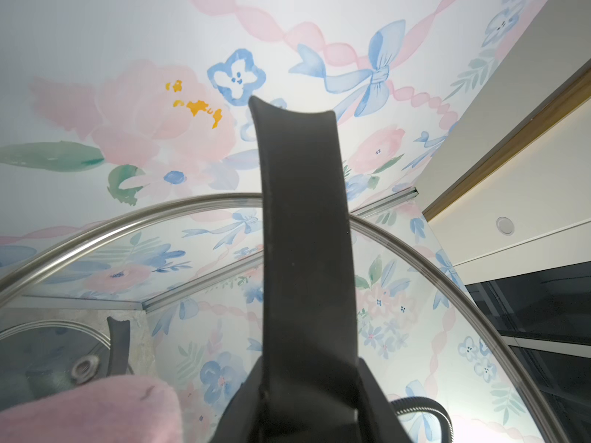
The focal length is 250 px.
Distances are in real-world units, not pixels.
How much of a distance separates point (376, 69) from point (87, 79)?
0.324 metres

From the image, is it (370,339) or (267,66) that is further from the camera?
(370,339)

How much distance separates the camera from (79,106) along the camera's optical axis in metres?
0.238

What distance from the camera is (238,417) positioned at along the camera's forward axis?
0.064 metres

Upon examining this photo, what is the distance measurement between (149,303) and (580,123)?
201.6cm

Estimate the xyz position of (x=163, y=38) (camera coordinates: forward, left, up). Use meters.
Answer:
(0.215, 0.108, 0.142)

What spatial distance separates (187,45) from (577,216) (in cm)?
196.9

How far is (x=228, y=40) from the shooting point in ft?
0.775

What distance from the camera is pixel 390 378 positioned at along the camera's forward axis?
705 mm

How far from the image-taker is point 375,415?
0.063 metres

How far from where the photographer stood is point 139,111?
0.865 ft

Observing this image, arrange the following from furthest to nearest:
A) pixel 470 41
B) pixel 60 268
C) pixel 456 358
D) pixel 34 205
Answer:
pixel 456 358 → pixel 470 41 → pixel 34 205 → pixel 60 268

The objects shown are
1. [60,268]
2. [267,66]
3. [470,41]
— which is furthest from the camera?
[470,41]

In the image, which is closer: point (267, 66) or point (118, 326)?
point (267, 66)

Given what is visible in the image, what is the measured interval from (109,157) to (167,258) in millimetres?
347

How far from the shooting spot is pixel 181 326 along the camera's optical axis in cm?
79.5

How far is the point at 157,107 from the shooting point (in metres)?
0.267

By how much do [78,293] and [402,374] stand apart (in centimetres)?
83.9

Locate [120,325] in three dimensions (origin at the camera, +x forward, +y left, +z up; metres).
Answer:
(0.393, 0.264, -0.149)

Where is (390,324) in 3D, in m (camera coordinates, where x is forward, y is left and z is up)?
(0.750, -0.298, -0.303)

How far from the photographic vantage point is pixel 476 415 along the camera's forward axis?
64.9 cm

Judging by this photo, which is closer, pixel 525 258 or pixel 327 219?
pixel 327 219

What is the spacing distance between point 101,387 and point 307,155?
0.345ft
